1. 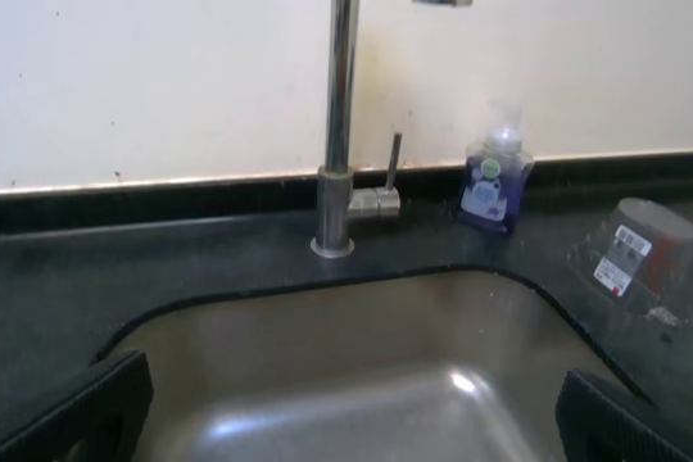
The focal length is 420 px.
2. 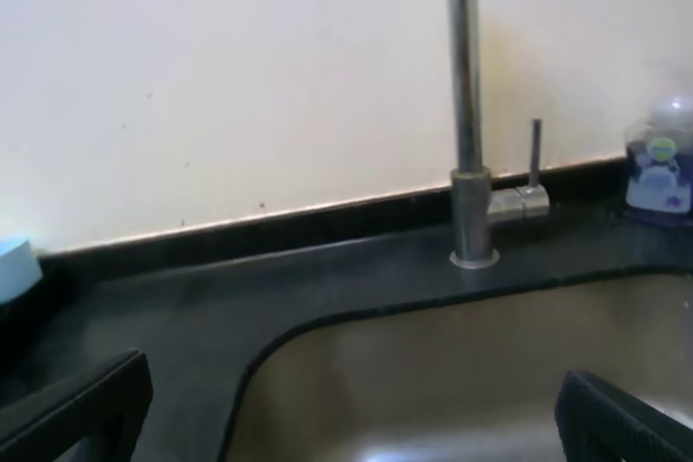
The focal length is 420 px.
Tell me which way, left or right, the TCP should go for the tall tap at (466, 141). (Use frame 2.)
right
